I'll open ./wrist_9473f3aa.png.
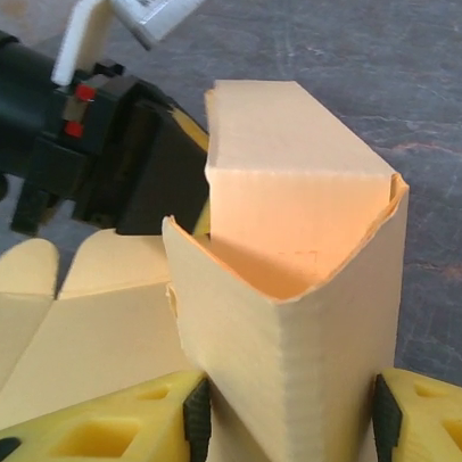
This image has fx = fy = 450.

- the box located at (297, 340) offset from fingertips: 1 millimeter right, then 30 millimeters up, then 19 millimeters back
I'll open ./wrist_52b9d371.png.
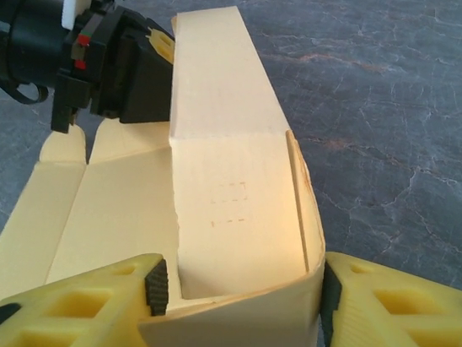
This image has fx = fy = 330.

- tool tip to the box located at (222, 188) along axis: 12 millimeters
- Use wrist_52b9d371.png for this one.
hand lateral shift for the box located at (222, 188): 6 millimeters left
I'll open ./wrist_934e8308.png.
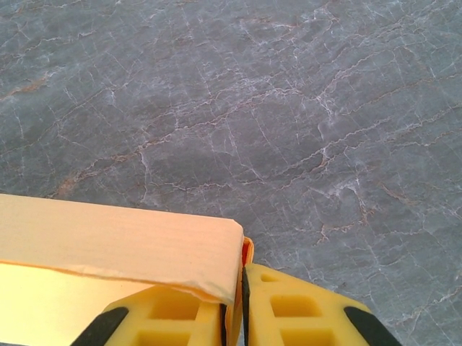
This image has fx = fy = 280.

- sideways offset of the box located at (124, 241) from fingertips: 35 millimeters left
